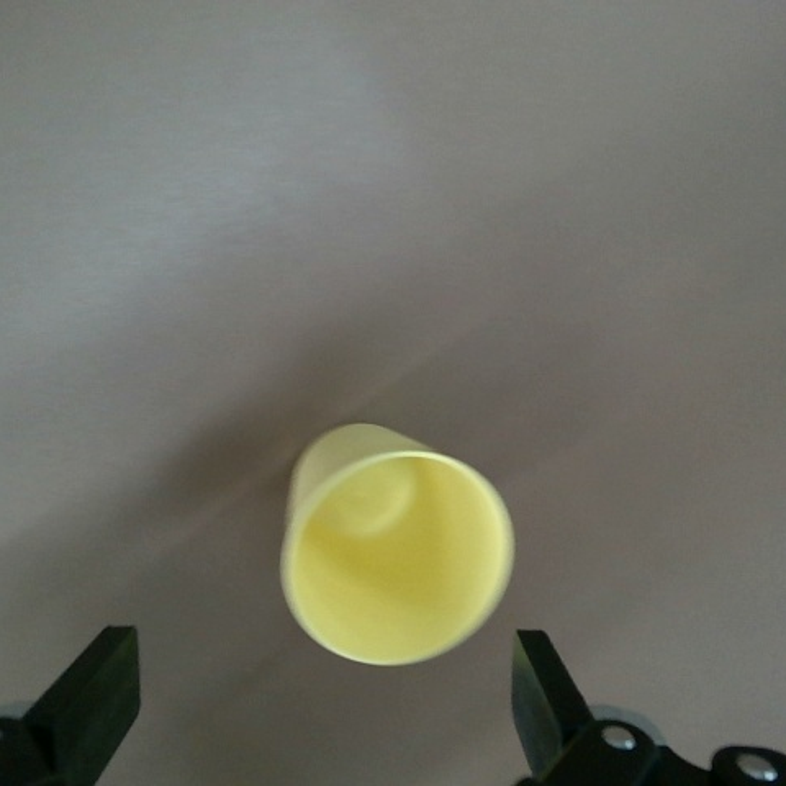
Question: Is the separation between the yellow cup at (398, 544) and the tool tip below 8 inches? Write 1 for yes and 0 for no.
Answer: 1

